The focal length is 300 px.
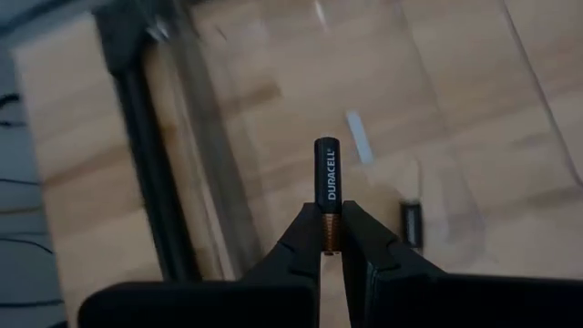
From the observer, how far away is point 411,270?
6.0cm

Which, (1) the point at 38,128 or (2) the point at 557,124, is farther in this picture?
(1) the point at 38,128

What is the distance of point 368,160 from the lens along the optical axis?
0.716 feet

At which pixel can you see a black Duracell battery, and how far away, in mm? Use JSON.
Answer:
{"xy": [327, 175], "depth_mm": 104}

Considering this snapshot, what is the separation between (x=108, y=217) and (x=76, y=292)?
0.230 feet

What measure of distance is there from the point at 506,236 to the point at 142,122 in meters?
0.281

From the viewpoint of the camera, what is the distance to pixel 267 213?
0.227m

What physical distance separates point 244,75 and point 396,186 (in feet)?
0.485

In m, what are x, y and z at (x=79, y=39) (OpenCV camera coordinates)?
(-0.200, -0.118, 0.272)

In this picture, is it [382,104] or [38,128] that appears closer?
[382,104]

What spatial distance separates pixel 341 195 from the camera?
4.08 inches

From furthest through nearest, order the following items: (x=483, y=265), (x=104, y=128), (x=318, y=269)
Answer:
(x=104, y=128) → (x=483, y=265) → (x=318, y=269)

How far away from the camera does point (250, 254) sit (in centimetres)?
22.5

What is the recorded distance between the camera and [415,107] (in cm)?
21.6

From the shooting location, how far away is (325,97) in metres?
0.228

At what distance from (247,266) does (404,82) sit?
0.182m

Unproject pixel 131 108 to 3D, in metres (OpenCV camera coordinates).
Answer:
(-0.131, -0.047, 0.236)

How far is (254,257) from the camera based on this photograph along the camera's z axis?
0.224 m
